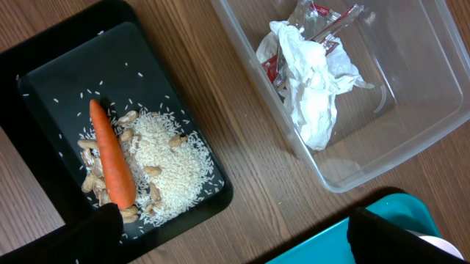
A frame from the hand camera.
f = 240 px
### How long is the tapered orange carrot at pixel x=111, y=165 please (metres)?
close to 0.135 m

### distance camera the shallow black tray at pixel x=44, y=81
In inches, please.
Roughly 11.5 in.

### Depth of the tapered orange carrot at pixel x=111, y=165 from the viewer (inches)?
Roughly 11.0 in from the viewpoint.

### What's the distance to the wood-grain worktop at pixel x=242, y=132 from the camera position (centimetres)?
About 31.5 cm from the camera.

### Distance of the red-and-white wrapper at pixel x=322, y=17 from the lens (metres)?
It's 0.292 m away.

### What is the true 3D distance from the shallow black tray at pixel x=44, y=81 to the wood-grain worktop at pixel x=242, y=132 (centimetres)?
It's about 25.5 cm.

